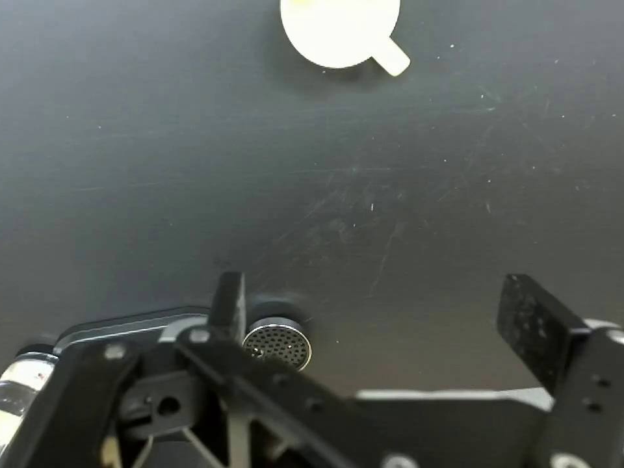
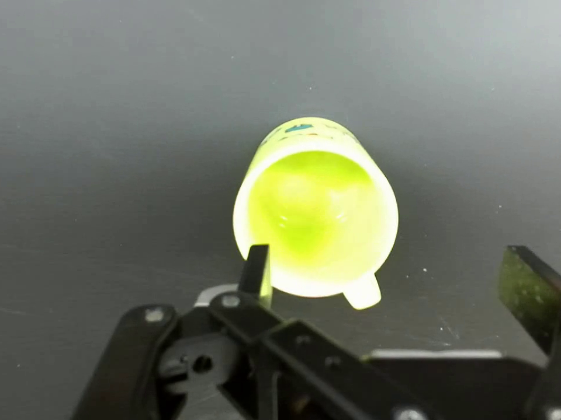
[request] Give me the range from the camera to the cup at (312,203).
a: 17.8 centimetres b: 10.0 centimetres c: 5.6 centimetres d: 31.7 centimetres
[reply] d
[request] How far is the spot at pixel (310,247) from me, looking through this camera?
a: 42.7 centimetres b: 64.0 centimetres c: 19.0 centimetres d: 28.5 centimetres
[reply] d
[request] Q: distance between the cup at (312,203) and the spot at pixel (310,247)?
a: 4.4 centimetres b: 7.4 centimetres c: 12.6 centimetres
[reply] a
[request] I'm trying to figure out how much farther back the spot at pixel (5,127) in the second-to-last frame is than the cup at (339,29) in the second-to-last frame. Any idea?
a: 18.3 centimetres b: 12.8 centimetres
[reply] b
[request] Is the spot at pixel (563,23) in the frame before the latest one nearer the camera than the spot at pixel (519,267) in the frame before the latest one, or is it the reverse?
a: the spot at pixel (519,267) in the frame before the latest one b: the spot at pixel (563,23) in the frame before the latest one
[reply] b
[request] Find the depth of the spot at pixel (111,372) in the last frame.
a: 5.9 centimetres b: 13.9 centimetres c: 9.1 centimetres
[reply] c
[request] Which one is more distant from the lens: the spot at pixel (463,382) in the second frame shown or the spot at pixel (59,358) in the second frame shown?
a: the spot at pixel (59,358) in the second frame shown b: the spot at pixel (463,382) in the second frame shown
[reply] a
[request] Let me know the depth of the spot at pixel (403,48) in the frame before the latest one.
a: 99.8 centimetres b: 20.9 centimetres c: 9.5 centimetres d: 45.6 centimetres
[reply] d
